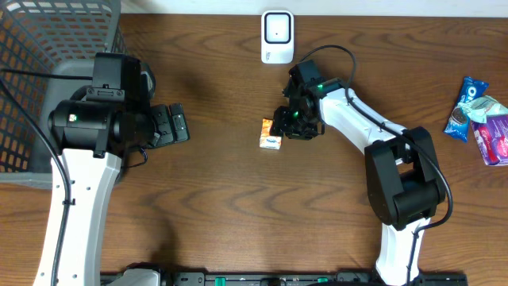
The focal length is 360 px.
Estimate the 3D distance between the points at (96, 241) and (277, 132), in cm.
51.4
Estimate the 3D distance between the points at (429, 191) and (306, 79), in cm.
33.8
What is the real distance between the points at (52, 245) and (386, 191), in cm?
41.9
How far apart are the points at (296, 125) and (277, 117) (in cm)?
5.6
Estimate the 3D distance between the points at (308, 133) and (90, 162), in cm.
54.8
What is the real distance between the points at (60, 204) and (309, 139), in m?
0.595
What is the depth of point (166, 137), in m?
0.593
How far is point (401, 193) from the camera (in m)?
0.508
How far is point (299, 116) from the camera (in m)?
0.801
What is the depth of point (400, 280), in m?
0.651
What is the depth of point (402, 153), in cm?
54.2
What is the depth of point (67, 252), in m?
0.385
